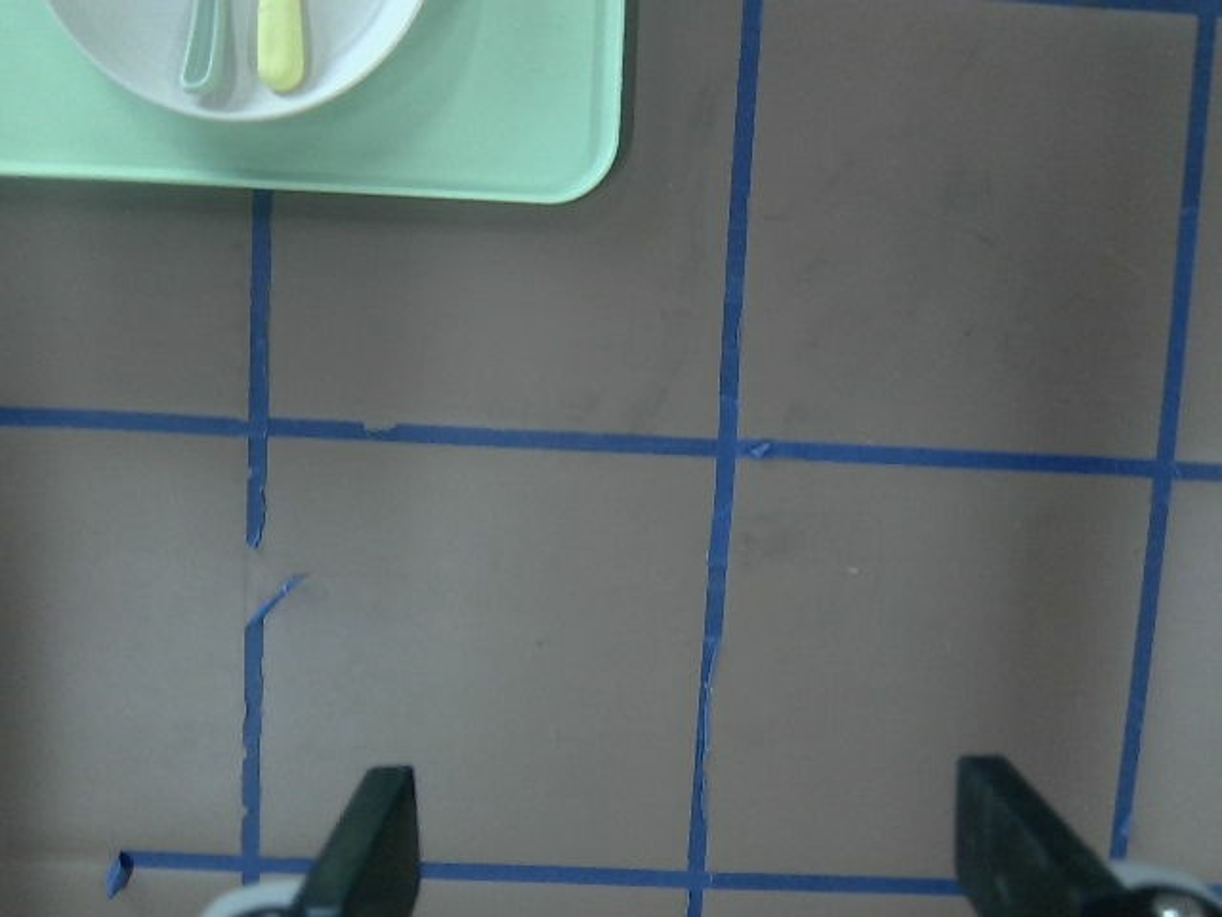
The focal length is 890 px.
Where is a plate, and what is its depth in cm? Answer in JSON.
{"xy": [354, 37], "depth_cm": 43.5}
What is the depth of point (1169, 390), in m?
0.469
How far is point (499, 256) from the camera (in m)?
0.450
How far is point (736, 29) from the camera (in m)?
0.441
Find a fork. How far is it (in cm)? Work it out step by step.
Pixel: (281, 48)
Endpoints: (256, 47), (306, 47)
Size in the image = 306 − 256 = 50 px
True size ≈ 2.4 cm
Distance from the camera = focal length × true size / size in the image = 890 × 2.4 / 50 = 42.7 cm
